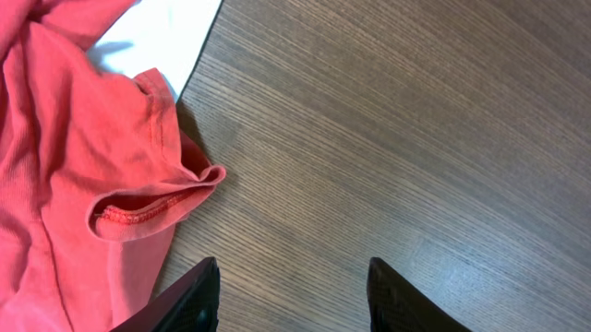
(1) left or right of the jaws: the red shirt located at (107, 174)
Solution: left
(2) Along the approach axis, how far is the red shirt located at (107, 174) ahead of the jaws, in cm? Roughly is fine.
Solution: 9 centimetres
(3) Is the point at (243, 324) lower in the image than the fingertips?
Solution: yes
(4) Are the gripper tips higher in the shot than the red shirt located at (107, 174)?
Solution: no
